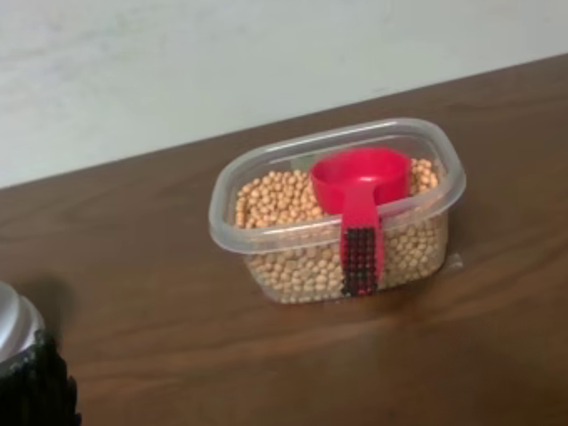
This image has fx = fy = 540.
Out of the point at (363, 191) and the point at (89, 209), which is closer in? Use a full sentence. The point at (363, 191) and the point at (89, 209) differ in depth, and the closer of them is the point at (363, 191).
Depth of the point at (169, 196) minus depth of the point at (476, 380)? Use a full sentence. Depth-wise, the point at (169, 196) exceeds the point at (476, 380) by 25.8 cm.
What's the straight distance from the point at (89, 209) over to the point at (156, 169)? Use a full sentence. The actual distance between the point at (89, 209) and the point at (156, 169) is close to 8.0 cm.
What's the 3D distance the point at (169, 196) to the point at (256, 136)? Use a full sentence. Taking depth into account, the point at (169, 196) and the point at (256, 136) are 12.4 cm apart.
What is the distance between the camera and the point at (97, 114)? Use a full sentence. Measured from the camera, the point at (97, 114) is 60.9 cm away.
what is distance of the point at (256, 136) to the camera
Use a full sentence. Relative to the camera, the point at (256, 136) sits at a depth of 60.1 cm.
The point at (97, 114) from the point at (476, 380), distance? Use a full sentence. The segment joining the point at (97, 114) and the point at (476, 380) has a length of 49.0 cm.
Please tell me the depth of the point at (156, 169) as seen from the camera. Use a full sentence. From the viewpoint of this photo, the point at (156, 169) is 59.1 cm away.
